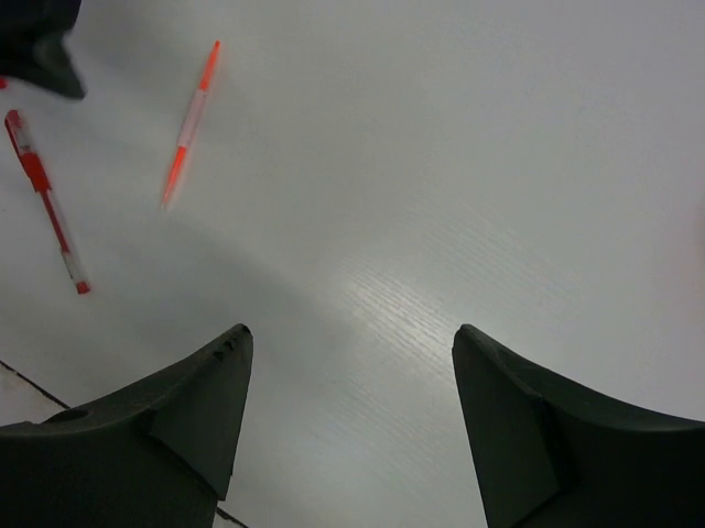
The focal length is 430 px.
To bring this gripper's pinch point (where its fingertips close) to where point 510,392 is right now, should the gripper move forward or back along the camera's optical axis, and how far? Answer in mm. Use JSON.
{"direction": "back", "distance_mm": 56}

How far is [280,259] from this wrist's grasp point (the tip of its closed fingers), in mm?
201

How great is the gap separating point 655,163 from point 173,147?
1.337ft

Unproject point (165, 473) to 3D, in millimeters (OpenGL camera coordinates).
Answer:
(-36, -39, -81)

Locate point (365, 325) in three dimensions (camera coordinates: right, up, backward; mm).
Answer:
(6, -46, -341)

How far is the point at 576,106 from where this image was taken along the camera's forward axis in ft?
1.223

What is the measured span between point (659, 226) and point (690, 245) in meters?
0.033

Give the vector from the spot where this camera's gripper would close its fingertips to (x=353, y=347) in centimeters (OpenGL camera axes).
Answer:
(-0.2, -3.9, -19.0)

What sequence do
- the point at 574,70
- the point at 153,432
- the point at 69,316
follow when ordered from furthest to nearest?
1. the point at 574,70
2. the point at 69,316
3. the point at 153,432

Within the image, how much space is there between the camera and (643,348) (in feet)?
1.183

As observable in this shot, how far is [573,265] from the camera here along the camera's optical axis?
361mm

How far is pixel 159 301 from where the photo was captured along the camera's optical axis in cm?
32.8

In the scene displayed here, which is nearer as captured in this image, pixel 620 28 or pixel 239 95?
pixel 239 95

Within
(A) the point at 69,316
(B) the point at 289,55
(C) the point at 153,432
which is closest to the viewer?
(C) the point at 153,432

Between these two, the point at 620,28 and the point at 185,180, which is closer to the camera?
the point at 185,180

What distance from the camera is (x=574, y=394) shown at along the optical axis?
84mm

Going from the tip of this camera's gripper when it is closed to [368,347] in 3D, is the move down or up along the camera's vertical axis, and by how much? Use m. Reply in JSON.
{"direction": "down", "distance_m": 0.039}

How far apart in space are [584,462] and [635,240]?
0.370m

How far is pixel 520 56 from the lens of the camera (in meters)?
0.372

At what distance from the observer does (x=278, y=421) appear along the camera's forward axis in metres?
0.329

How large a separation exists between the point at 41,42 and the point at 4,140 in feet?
0.613

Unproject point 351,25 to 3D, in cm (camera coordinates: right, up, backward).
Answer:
(-0.5, 20.2, -36.0)

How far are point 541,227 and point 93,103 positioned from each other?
37.3 centimetres

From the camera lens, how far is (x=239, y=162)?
34.2 centimetres

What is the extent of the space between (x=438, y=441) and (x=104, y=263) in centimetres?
29.2

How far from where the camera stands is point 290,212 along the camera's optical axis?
34.2 cm

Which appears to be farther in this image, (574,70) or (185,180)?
(574,70)
